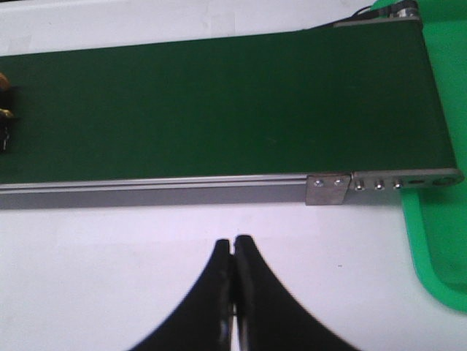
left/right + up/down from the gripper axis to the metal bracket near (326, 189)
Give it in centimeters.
right by 7.6 / down by 5.4
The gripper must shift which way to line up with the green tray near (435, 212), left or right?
right
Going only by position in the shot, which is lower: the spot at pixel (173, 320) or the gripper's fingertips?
the spot at pixel (173, 320)
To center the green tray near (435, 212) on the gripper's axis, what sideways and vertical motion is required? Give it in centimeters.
right by 17.6 / down by 8.0
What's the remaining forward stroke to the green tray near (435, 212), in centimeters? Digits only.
19.1
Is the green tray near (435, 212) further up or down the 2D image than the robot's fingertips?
up
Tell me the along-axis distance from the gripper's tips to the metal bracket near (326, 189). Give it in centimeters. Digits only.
18.1
